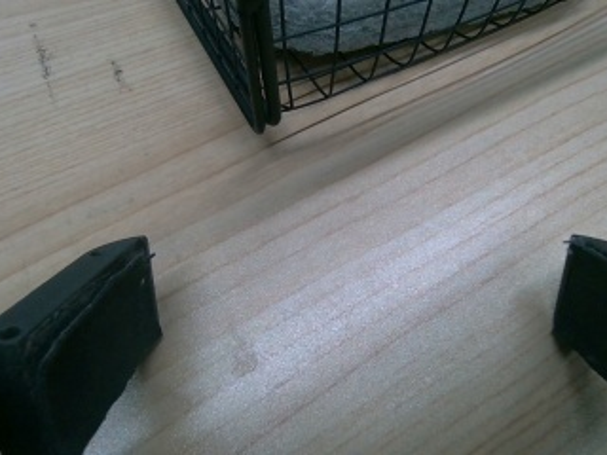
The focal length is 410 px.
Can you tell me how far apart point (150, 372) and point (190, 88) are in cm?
8.8

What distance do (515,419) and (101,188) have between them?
0.392 ft

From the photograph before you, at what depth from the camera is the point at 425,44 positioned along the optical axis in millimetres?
139

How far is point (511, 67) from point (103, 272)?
13.6 cm

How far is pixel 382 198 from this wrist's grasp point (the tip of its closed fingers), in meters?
0.019

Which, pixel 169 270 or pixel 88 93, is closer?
pixel 169 270

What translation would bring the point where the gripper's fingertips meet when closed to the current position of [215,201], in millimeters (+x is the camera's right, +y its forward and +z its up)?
(-36, 1, 15)

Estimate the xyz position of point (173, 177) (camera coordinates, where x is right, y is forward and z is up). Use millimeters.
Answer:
(-37, 119, 14)

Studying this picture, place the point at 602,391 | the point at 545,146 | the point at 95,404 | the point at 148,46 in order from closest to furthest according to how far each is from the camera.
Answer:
the point at 95,404
the point at 602,391
the point at 545,146
the point at 148,46

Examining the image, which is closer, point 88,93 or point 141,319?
point 141,319

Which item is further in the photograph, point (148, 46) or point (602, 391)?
point (148, 46)

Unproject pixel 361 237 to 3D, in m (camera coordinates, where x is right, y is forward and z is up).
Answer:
(0.015, 0.109, -0.003)

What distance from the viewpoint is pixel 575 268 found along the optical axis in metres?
0.080

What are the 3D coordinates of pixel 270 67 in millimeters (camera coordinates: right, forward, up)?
(-8, 95, 37)

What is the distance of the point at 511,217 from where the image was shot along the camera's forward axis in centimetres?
11.0

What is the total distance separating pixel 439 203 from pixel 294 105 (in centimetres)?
5.4

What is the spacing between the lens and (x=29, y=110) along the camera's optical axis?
0.429 ft

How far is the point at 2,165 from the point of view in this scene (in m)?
0.122

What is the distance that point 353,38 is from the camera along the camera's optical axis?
0.131 m

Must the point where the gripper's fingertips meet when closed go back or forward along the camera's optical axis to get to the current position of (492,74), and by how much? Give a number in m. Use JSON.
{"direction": "forward", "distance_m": 0.020}

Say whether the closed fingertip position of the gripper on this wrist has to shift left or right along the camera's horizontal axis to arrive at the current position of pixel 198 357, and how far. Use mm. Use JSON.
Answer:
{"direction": "left", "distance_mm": 36}

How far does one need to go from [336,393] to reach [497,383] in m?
0.036

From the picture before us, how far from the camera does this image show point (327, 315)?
0.100 metres

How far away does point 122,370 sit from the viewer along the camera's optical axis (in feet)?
0.245

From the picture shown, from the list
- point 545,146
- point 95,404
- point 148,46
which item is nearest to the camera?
point 95,404

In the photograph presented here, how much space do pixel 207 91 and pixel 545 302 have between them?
115 mm

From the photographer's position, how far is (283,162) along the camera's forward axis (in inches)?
4.73
